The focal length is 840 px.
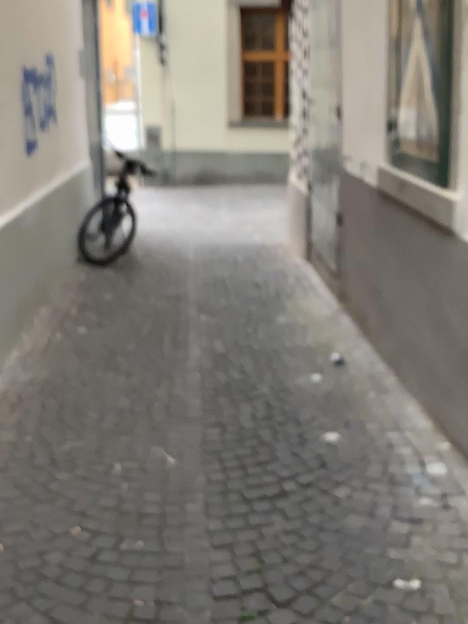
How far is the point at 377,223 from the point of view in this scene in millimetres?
4603

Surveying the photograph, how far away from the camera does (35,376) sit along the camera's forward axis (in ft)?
14.2

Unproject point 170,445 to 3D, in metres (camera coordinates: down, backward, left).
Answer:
(0.57, -3.61, 0.27)

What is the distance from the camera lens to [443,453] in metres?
3.41

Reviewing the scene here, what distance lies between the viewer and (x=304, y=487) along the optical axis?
3.20 meters

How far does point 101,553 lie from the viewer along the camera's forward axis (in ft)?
9.07

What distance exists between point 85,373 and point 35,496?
4.52 ft

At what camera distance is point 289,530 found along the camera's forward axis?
2.90m

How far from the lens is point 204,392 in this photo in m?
4.23

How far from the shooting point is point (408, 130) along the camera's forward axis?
13.2 feet

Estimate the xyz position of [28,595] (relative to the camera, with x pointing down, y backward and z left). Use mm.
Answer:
(831, -2523, 602)

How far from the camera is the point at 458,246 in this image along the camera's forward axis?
11.1 ft

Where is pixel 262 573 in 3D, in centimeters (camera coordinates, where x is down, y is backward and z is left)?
(82, -266, -9)
